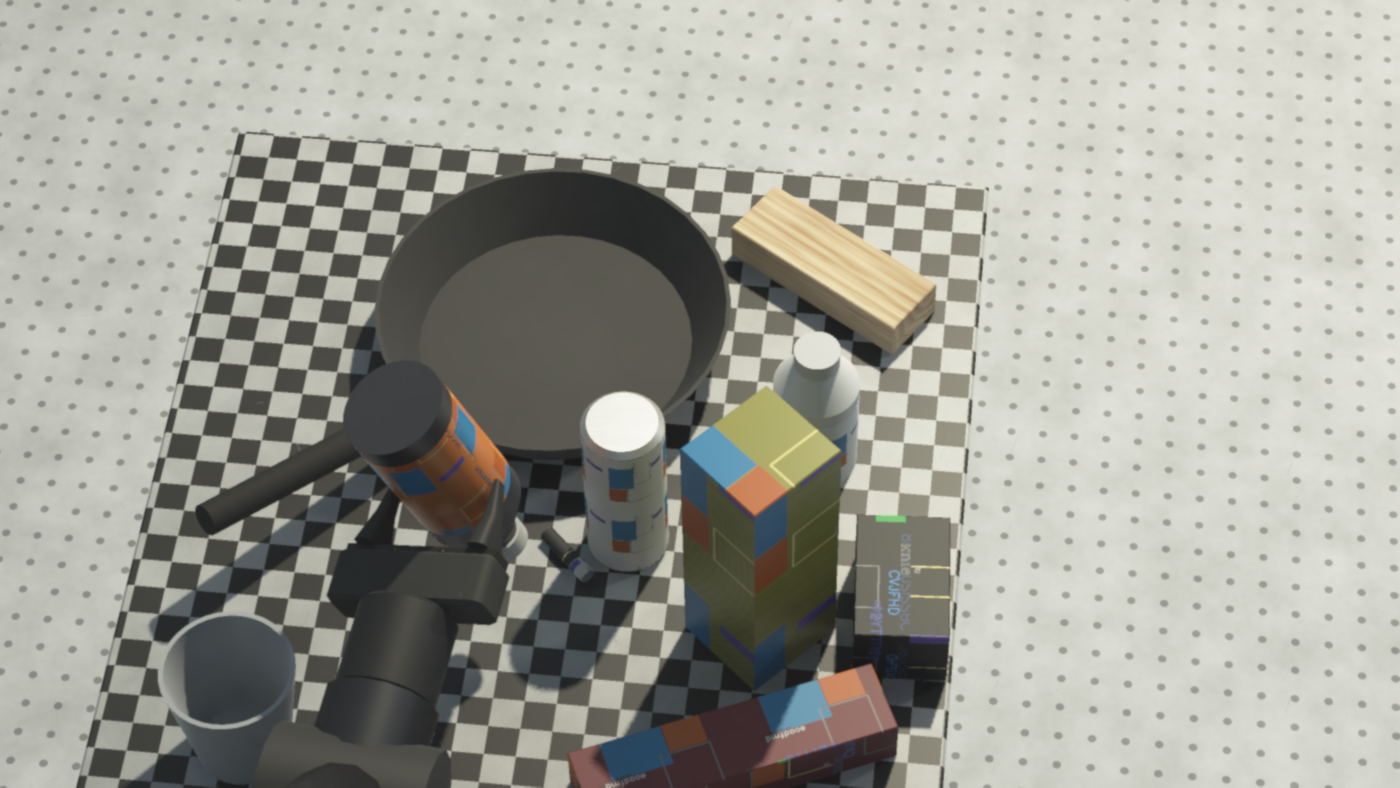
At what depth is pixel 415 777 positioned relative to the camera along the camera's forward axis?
6.332ft

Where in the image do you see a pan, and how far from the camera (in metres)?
(534, 315), 2.331 metres

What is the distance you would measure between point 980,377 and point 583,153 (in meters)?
0.457

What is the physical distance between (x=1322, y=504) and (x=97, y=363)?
111.9 centimetres

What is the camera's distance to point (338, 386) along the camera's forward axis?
2303 mm

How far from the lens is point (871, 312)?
2295mm

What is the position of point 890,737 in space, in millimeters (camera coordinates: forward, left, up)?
(2105, -118, -213)

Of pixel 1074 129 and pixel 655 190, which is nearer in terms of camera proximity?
pixel 655 190

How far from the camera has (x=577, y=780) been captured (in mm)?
2079

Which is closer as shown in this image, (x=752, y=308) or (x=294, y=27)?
(x=752, y=308)

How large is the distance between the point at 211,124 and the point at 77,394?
337 mm

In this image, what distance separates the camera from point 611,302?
7.667 feet

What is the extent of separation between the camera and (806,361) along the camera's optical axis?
216.5 centimetres

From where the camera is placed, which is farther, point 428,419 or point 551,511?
point 551,511

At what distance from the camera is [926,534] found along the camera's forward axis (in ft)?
7.098

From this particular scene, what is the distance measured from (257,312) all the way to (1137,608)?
3.114 feet

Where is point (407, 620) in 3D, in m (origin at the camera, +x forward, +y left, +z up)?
(1.991, 0.172, -0.133)

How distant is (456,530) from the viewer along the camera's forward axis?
2060 mm

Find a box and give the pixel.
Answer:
(753,741)
